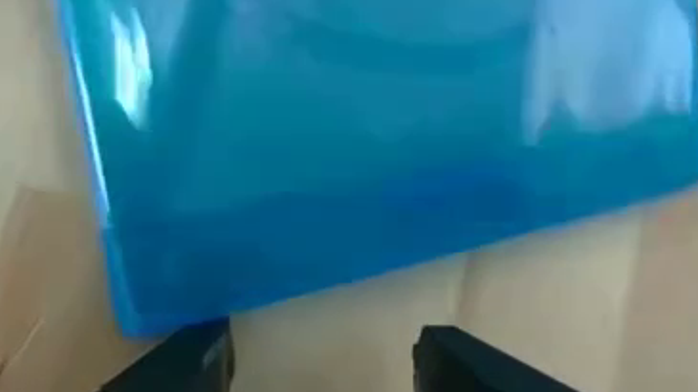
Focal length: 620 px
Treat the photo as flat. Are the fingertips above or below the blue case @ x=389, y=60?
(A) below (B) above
A
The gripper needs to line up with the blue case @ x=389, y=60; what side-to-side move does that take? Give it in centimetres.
1.1 centimeters right
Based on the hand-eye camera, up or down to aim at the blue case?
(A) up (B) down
A
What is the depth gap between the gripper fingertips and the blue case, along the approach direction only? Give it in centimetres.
1.1 centimeters
